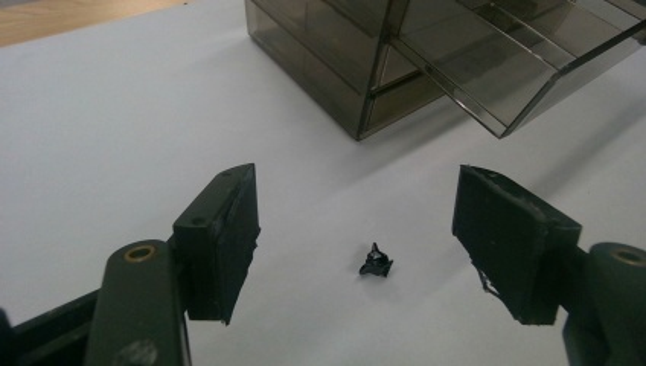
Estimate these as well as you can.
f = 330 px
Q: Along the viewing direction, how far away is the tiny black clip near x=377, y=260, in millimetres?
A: 154
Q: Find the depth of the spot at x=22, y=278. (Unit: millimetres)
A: 145
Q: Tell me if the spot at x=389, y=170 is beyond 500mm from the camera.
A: No
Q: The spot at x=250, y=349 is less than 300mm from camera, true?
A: Yes
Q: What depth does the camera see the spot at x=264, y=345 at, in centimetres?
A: 13.7
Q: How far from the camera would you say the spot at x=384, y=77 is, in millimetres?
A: 172
